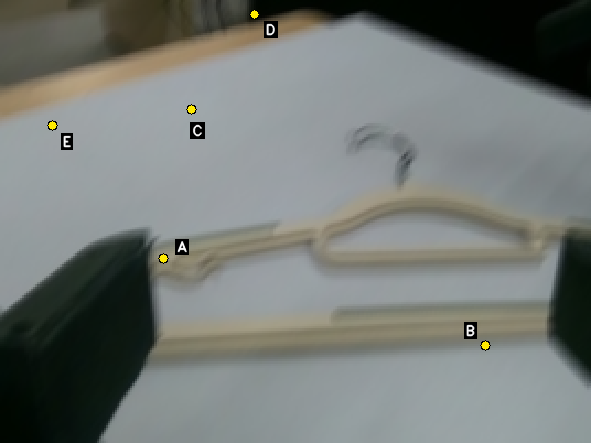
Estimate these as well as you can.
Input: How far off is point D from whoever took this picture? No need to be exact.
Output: ~62 inches
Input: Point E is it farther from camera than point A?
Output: yes
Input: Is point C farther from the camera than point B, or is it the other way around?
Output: point C
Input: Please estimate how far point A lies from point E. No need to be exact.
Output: ~8 inches
